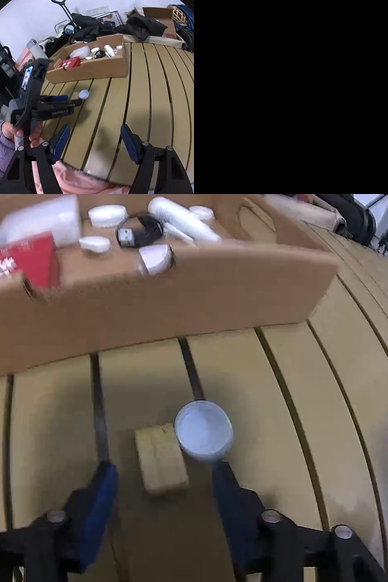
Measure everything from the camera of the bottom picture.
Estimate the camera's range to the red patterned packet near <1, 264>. 144 millimeters.
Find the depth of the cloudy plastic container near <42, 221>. 169 millimeters.
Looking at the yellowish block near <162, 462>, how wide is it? 21 millimeters.
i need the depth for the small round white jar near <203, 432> 128 millimeters.
